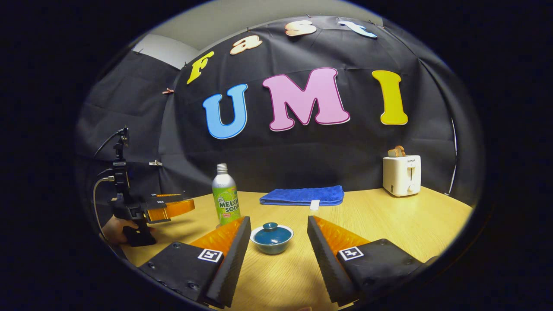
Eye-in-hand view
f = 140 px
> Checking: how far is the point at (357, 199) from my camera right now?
17.8 in
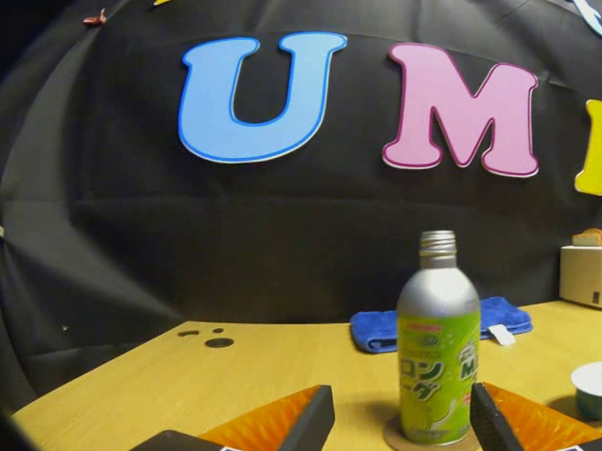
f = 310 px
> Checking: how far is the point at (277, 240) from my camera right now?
21.6 in
